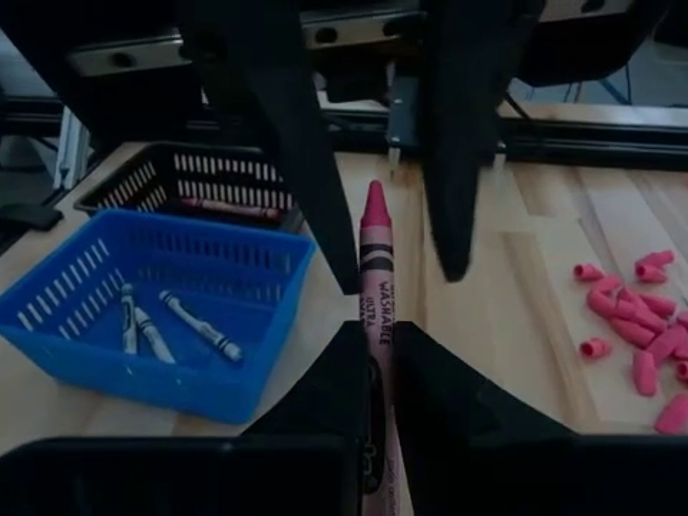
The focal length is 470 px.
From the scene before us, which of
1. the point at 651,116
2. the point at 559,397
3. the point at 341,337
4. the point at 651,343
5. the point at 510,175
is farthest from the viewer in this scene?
the point at 651,116

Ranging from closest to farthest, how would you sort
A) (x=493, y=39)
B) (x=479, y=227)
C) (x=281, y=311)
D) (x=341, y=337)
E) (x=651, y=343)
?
1. (x=341, y=337)
2. (x=493, y=39)
3. (x=281, y=311)
4. (x=651, y=343)
5. (x=479, y=227)

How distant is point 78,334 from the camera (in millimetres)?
290

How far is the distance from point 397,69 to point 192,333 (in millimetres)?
213

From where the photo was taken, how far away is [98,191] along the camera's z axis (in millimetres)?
340

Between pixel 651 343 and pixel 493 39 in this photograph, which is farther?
pixel 651 343

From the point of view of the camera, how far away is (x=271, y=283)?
30.9 cm

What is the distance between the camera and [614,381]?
277mm

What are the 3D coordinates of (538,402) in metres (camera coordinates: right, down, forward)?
(0.110, 0.082, 0.265)

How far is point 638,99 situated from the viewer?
2.880 meters

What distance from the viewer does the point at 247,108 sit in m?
0.124

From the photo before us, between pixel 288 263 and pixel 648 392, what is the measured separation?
0.740 ft

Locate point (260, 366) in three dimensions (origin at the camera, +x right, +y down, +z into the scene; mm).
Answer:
(-41, 52, 224)

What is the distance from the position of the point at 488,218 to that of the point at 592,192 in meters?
0.122

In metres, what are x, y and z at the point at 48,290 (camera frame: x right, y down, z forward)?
(-0.174, 0.019, 0.269)

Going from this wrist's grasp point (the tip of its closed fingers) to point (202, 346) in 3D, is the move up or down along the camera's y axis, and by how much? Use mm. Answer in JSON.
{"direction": "down", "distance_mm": 36}

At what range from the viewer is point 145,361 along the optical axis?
0.213 m

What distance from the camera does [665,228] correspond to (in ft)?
1.321

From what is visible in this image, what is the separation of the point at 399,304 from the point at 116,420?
189mm

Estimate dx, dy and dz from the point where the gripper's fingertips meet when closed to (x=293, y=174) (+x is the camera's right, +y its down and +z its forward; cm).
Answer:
(-2.1, -3.9, 0.2)

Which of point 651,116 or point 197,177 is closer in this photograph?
point 197,177

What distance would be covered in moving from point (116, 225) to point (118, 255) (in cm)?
2.2

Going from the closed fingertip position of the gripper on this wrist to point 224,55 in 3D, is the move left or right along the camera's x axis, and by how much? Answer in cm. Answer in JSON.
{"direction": "left", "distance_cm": 4.0}

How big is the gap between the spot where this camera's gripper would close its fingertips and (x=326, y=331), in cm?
20.0

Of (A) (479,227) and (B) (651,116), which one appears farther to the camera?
(B) (651,116)

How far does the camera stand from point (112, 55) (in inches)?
5.15

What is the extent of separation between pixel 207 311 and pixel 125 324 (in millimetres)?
51
